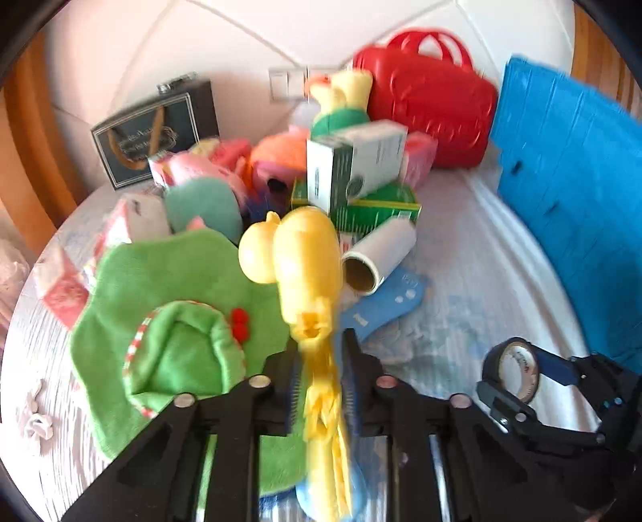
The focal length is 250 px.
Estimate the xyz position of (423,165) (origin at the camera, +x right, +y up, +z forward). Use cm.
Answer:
(15.9, 16.4, 33.3)

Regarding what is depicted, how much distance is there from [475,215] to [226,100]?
21.35 inches

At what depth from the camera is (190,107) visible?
32.6cm

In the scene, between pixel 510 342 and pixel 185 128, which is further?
pixel 185 128

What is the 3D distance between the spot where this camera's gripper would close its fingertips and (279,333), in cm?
5.7

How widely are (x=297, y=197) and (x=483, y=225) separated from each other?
11.59 inches

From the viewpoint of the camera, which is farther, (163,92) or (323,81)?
(163,92)

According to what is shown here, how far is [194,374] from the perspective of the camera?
0.137 metres

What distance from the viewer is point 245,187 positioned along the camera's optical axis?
0.288m

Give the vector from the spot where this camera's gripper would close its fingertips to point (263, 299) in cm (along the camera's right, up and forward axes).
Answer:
(-4.4, 1.3, 5.6)

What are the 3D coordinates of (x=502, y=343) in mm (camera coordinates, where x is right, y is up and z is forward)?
(132, -52, 137)

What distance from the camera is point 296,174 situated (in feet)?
0.960

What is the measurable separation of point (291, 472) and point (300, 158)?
0.333 meters

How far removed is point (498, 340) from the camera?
21.3 centimetres

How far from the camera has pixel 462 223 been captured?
33.0 centimetres

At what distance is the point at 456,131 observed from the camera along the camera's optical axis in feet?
1.147

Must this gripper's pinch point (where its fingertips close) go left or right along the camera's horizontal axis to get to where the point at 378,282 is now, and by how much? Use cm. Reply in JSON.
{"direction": "right", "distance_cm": 5.1}

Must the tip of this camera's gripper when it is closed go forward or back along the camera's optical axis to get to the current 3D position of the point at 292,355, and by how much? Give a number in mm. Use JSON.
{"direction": "back", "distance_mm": 36}

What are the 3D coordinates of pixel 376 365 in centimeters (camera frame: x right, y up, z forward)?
(2.2, -3.6, 8.9)

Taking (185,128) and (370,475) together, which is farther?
(185,128)

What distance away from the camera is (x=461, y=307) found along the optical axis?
0.792ft

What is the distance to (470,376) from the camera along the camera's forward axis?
19.3 cm

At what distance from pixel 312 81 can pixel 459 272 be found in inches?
12.85

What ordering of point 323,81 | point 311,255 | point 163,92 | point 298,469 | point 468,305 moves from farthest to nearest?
point 163,92, point 323,81, point 468,305, point 298,469, point 311,255

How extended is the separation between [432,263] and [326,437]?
0.807 ft

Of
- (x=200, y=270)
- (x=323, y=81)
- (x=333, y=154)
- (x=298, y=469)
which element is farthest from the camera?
(x=323, y=81)

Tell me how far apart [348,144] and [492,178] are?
441 mm
